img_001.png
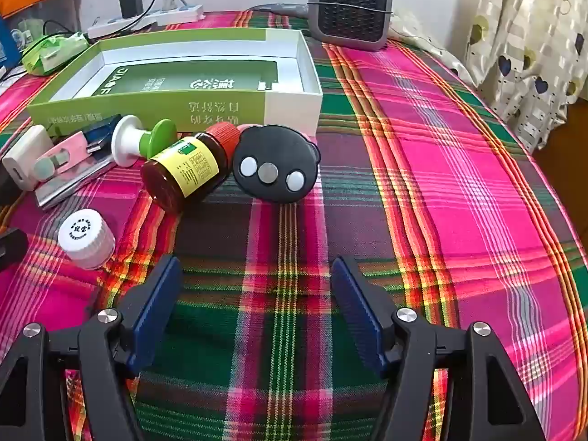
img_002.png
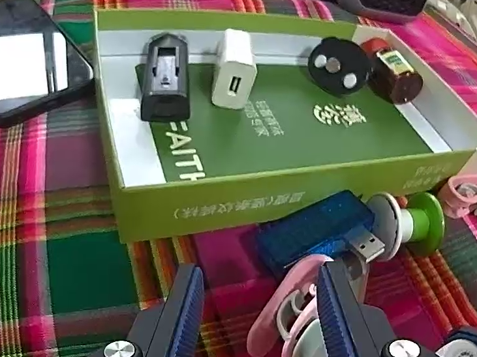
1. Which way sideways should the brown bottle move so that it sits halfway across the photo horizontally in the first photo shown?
Right
